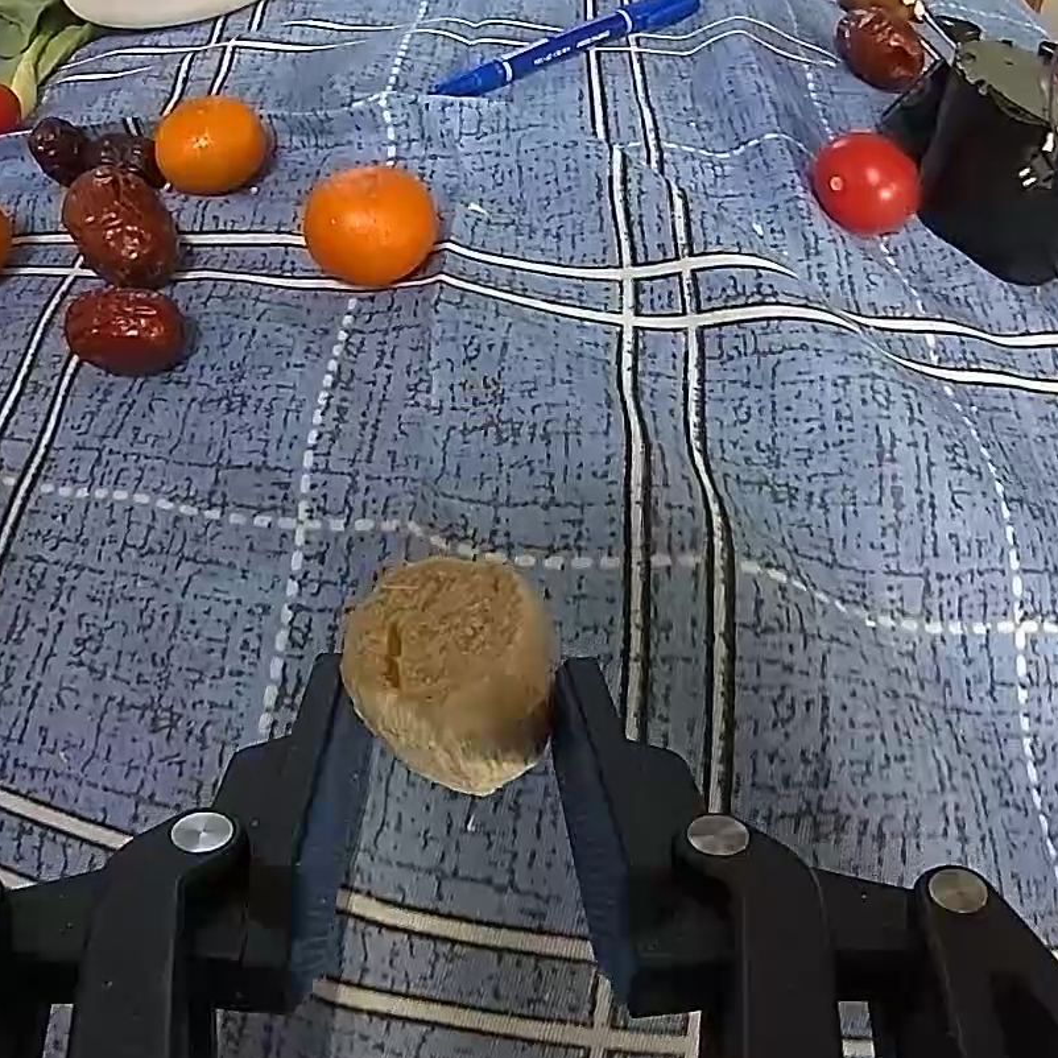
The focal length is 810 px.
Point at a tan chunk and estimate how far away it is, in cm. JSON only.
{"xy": [449, 673], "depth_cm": 9.8}
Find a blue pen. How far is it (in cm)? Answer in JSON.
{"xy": [567, 42], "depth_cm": 26.4}
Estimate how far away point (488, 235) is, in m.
0.211
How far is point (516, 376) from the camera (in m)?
0.180
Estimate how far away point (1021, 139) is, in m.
0.158
